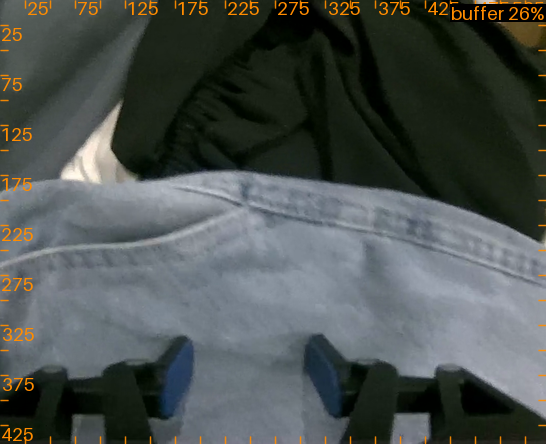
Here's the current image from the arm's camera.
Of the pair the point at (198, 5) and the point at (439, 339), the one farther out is the point at (198, 5).
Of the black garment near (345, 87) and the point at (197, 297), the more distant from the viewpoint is the black garment near (345, 87).
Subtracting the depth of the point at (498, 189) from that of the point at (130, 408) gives -7.5 cm.
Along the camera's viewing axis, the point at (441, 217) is 14.3 cm out.
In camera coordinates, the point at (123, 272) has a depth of 13.9 cm.
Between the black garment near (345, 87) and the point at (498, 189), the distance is 8.4 cm.
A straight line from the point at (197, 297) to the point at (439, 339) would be 9.3 cm long.
